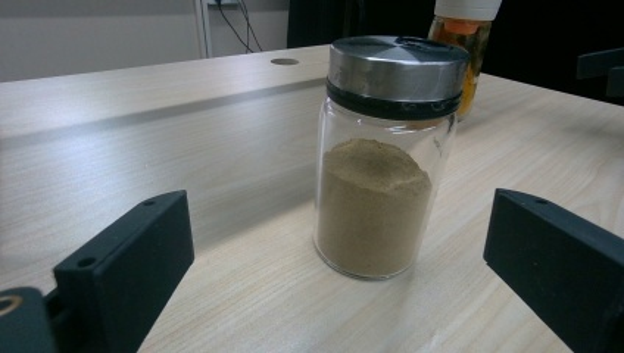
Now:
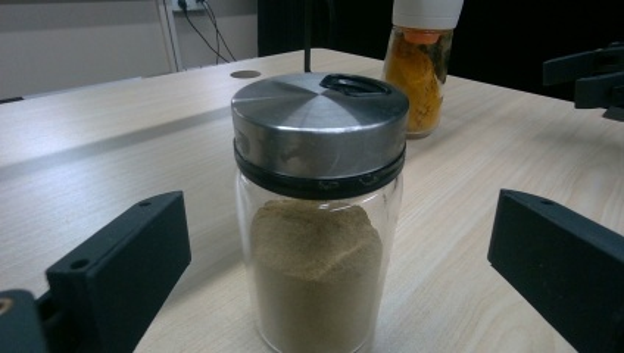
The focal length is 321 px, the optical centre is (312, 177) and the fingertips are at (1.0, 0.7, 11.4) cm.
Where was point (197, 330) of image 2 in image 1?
[268, 249]
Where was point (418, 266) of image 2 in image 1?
[452, 220]
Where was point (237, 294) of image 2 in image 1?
[298, 228]
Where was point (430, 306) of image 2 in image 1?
[463, 249]
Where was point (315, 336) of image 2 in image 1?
[374, 247]
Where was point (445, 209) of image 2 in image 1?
[475, 180]
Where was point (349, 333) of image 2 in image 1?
[400, 250]
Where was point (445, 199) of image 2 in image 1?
[475, 172]
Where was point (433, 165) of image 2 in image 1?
[465, 145]
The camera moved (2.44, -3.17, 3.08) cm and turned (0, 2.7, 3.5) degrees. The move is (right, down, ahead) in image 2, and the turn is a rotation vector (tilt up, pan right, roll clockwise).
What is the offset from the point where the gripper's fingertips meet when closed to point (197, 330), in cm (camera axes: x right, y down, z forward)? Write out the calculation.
Same point in image 1: (268, 249)
Lens distortion: small
Corrected for the turn = (268, 249) rotated by (0, -2.7, -3.5) degrees = (257, 253)
Disparity in y = 253 - 330 = -77 px
Pixels from centre = 253 - 177 = 76 px
Depth = (focal length * move down - pixels from centre * move ahead) / disparity = (321 * (-3.17) - 76 * 3.08) / (-77) = (-1017.57 - 234.08) / (-77) = -1251.65 / (-77) = 16.3 cm
Right of the camera = (x - centre x) * depth / focal length = (197 - 312) * 16.3 / 321 = -5.8 cm
Down from the camera = (y - centre y) * depth / focal length = (330 - 177) * 16.3 / 321 = 7.8 cm
From the fingertips = (right, down, depth) - fingertips = (-5.8, 7.8, 16.3) - (1.0, 0.7, 11.4) = (-6.8, 7.1, 4.9) cm
Is that point where the fingertips would close? no
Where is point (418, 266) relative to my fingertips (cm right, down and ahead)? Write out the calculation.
Same point in image 1: (452, 220)
Lens distortion: small
Corrected for the turn = (452, 220) rotated by (0, -2.7, -3.5) degrees = (437, 211)
Disparity in y = 211 - 266 = -55 px
Pixels from centre = 211 - 177 = 34 px
Depth = (focal length * move down - pixels from centre * move ahead) / disparity = (321 * (-3.17) - 34 * 3.08) / (-55) = (-1017.57 - 104.72) / (-55) = -1122.29 / (-55) = 20.4 cm
Right of the camera = (x - centre x) * depth / focal length = (418 - 312) * 20.4 / 321 = 6.7 cm
Down from the camera = (y - centre y) * depth / focal length = (266 - 177) * 20.4 / 321 = 5.7 cm
From the fingertips = (right, down, depth) - fingertips = (6.7, 5.7, 20.4) - (1.0, 0.7, 11.4) = (5.7, 5.0, 9.0) cm
Is that point where the fingertips would close? no
